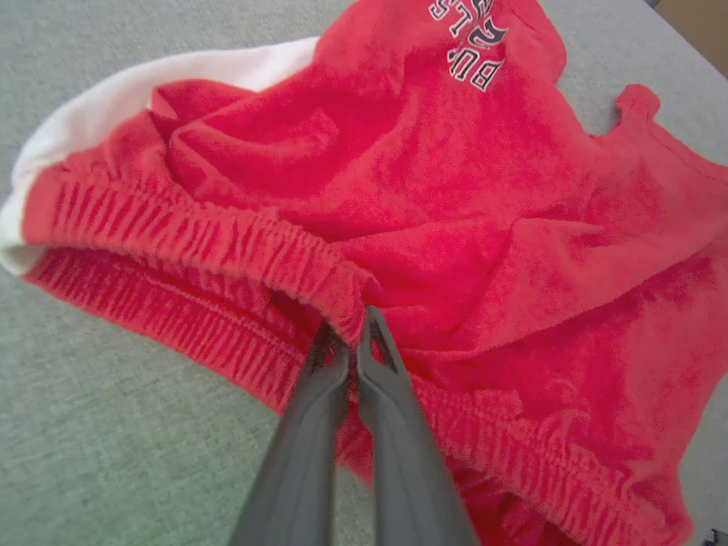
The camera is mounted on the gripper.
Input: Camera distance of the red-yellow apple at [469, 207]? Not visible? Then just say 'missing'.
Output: missing
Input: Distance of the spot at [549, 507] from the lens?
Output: The spot at [549, 507] sits about 4.4 in away.
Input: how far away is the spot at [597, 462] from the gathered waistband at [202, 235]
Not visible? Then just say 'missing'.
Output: Roughly 5.8 in in a straight line.
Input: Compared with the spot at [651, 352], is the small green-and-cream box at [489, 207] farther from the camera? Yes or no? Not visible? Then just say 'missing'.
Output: missing
